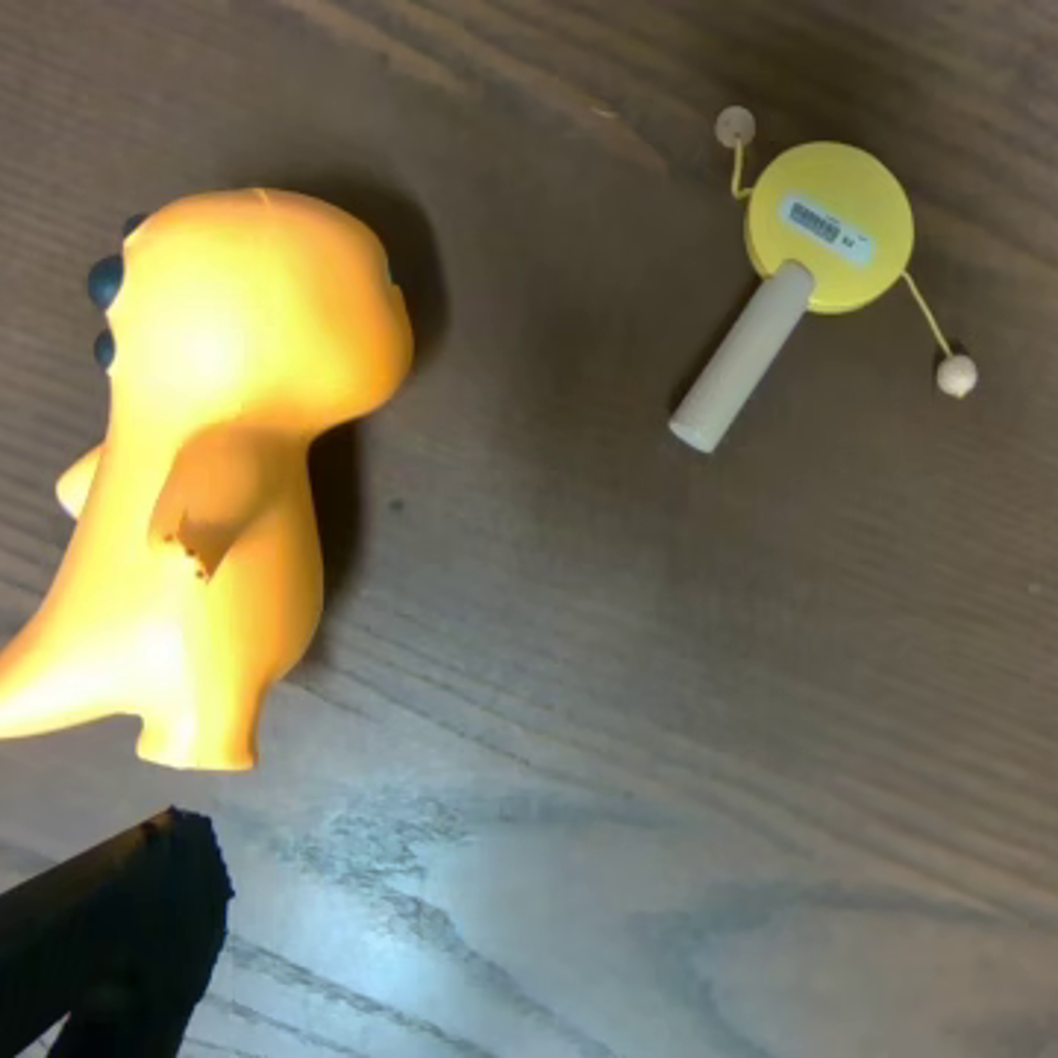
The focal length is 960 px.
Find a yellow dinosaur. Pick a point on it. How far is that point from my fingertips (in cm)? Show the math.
Where the fingertips would meet: pixel (651, 868), depth: about 9.5 cm
Yellow dinosaur: pixel (257, 339), depth: about 21.4 cm
Forward = object depth - fingertip depth = 21.4 - 9.5 = 11.9 cm
Right of the fingertips: about -9.0 cm
Down from the fingertips: about -7.7 cm
Total distance = sqrt(forward^2 + right^2 + down^2) = sqrt(11.9^2 + (-9.0)^2 + (-7.7)^2) = 16.8 cm
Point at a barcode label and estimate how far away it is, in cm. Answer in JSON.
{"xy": [806, 216], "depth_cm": 27.6}
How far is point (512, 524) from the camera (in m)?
0.28
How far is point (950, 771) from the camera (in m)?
0.29
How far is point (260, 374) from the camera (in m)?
0.22
